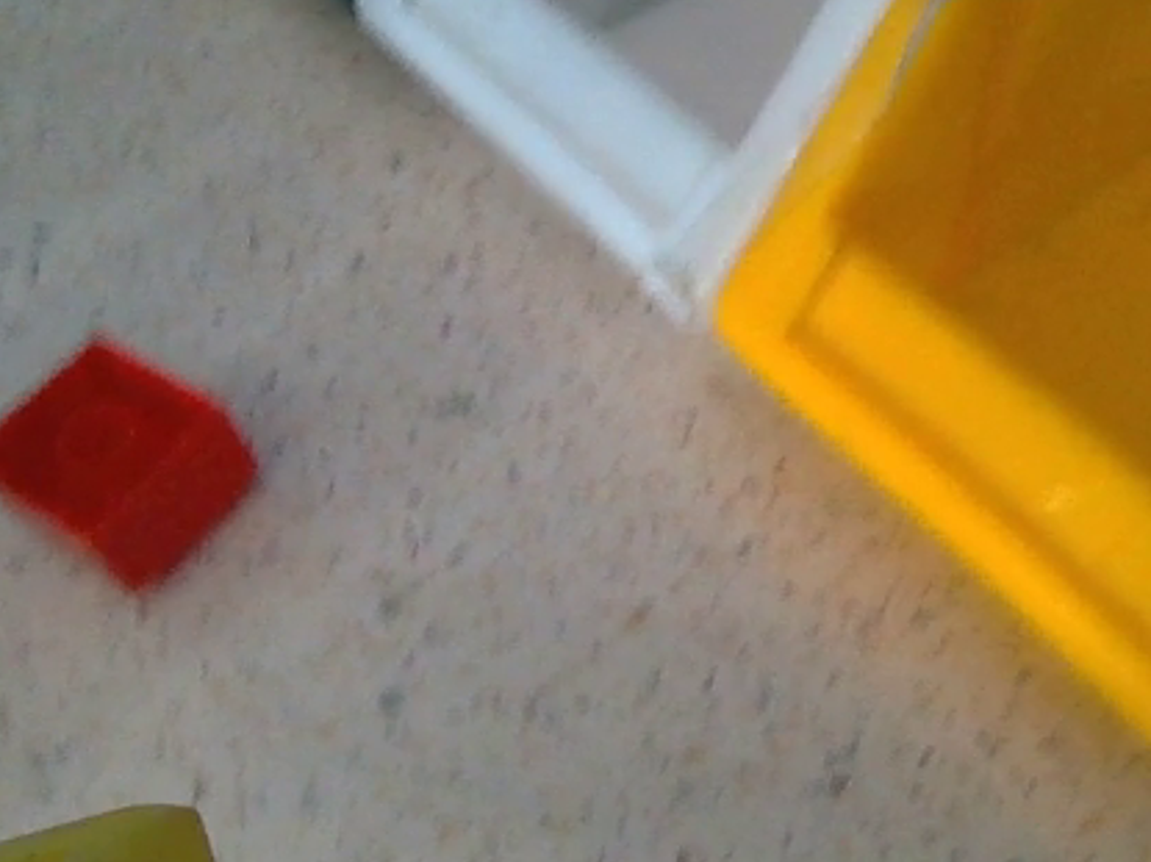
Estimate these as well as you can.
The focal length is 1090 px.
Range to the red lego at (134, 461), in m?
0.180 meters.

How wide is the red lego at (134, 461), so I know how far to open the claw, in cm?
3.7 centimeters.

